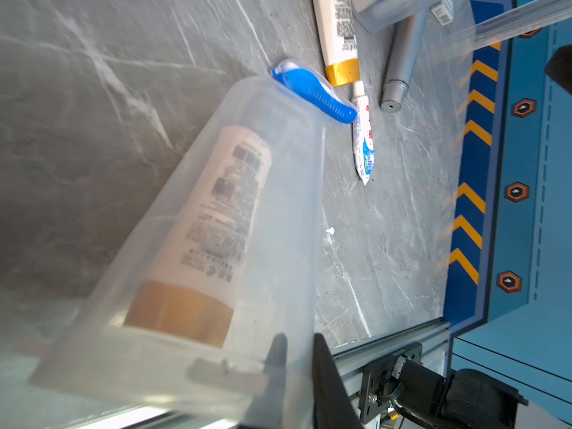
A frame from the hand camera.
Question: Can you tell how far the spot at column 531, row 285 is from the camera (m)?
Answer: 0.493 m

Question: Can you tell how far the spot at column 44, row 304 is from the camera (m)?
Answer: 0.122 m

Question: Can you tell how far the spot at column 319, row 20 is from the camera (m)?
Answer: 0.212 m

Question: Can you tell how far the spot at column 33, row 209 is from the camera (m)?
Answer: 0.117 m

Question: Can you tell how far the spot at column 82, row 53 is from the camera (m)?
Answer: 0.123 m

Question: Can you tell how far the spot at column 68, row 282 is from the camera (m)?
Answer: 0.127 m

